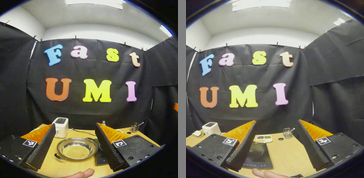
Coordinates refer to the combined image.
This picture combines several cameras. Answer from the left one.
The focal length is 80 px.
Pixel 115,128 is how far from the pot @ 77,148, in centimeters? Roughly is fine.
66 cm

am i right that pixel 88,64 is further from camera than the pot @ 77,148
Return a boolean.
True

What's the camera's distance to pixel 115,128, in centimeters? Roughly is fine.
89 cm

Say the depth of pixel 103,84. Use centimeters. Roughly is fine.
96 cm

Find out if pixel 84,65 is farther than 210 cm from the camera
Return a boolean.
False

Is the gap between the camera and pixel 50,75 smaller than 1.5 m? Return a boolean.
True

